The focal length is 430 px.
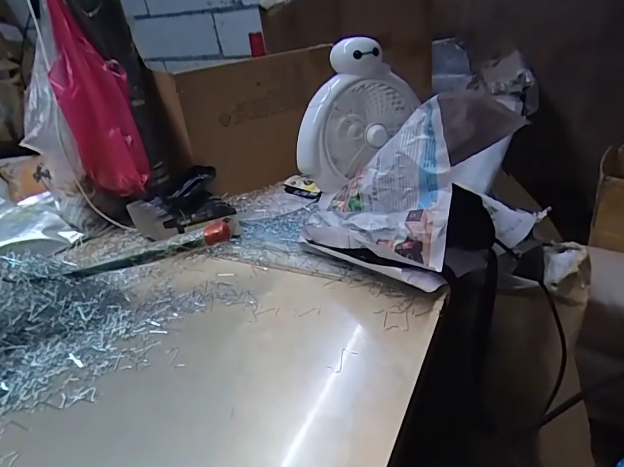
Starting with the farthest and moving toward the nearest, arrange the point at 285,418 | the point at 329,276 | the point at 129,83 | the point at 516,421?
1. the point at 516,421
2. the point at 129,83
3. the point at 329,276
4. the point at 285,418

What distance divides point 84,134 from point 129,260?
269mm

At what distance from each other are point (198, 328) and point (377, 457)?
0.901 feet

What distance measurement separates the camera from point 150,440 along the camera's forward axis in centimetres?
41.3

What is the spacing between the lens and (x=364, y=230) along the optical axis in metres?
0.60

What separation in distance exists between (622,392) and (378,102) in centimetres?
84.0

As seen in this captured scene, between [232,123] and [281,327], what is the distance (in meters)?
0.47

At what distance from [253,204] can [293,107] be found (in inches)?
9.54

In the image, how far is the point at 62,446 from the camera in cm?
41.5

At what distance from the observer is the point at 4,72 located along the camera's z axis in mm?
2166

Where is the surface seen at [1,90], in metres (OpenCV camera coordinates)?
(-1.576, -0.729, 2.161)

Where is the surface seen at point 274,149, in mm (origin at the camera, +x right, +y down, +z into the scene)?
(-81, -185, 933)

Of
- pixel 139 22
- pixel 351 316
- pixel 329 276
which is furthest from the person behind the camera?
pixel 139 22

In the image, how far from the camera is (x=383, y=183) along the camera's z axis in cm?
58.0

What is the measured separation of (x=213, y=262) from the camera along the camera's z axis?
0.67m

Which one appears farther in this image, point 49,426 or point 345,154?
point 345,154

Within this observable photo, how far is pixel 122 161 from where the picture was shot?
2.301ft

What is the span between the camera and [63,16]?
64.8cm

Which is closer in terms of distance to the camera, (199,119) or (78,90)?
(78,90)

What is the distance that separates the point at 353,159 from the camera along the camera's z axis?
75.4cm

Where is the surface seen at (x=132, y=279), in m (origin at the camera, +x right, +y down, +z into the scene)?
(-0.271, 0.069, 0.645)

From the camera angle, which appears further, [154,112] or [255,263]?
[154,112]

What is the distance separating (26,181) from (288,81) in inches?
21.82
